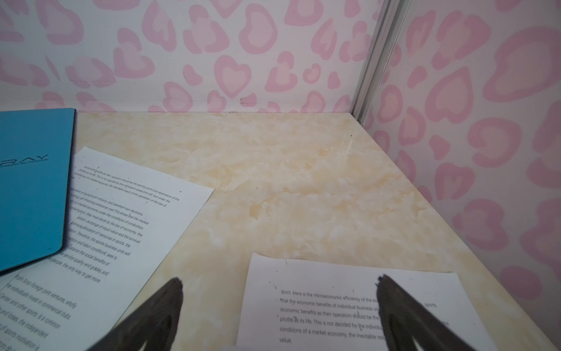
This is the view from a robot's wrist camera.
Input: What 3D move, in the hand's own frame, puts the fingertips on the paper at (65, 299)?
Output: 16.9 centimetres left; 6.5 centimetres down; 3.9 centimetres forward
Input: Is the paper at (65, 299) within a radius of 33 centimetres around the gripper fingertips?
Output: yes
